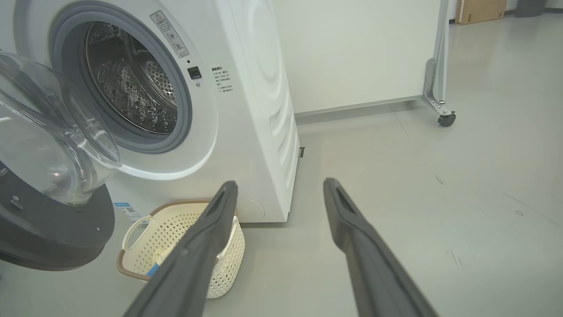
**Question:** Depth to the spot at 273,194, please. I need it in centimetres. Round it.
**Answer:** 57 centimetres.

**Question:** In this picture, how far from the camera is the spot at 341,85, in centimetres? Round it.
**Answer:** 101 centimetres.

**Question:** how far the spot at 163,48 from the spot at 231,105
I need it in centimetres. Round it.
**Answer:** 16 centimetres.

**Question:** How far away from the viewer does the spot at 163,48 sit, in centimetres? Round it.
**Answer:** 41 centimetres.

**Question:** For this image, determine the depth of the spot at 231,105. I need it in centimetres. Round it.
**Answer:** 43 centimetres.

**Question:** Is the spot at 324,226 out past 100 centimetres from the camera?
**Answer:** Nope.

